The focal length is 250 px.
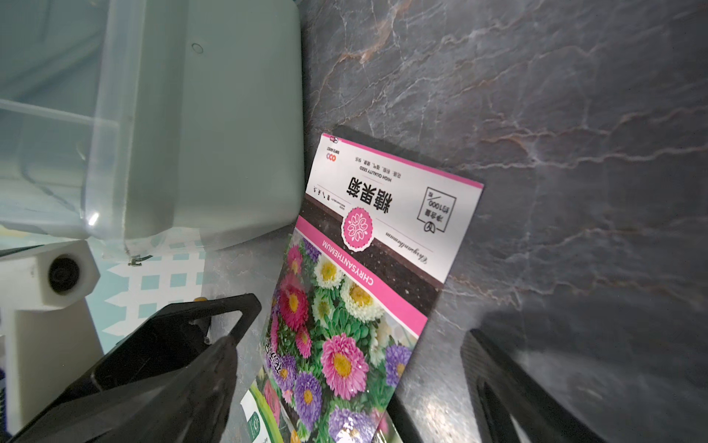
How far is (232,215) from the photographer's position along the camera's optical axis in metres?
0.159

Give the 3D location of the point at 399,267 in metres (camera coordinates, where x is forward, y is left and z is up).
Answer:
(0.126, -0.026, -0.025)

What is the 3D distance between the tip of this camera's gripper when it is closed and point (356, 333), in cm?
4.8

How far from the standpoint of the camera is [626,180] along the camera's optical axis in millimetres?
69

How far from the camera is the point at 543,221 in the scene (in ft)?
0.273

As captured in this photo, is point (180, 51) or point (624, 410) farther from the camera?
point (180, 51)

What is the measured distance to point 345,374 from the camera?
14.3cm

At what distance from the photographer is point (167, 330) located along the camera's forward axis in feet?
0.639

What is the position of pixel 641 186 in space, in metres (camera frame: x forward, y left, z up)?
(0.067, -0.080, 0.007)

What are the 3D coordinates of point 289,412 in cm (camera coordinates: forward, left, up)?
(17.6, 4.2, -13.0)

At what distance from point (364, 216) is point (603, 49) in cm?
10.9

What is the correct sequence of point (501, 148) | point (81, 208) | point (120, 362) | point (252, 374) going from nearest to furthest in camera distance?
point (501, 148), point (81, 208), point (120, 362), point (252, 374)

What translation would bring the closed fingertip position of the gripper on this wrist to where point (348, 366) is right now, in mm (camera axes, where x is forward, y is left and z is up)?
(47, 0, -30)

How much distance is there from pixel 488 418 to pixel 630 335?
0.046 m

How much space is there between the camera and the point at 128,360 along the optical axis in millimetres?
162

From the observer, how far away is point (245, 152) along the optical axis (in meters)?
0.155

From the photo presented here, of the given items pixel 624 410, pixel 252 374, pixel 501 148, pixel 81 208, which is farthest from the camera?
pixel 252 374

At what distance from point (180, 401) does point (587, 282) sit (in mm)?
119

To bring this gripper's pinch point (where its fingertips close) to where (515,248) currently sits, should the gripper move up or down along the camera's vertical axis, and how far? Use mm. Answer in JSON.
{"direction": "up", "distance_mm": 39}

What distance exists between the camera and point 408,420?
0.390 ft

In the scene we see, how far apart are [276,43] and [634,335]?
0.239m

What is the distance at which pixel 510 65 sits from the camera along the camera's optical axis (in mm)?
94

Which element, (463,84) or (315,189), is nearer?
(463,84)

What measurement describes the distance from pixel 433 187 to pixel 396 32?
87mm

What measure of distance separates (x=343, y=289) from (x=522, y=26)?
0.458ft

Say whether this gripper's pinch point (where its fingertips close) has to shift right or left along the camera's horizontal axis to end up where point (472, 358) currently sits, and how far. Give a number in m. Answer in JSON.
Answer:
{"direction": "right", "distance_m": 0.044}

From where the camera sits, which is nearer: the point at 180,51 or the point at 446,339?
the point at 446,339
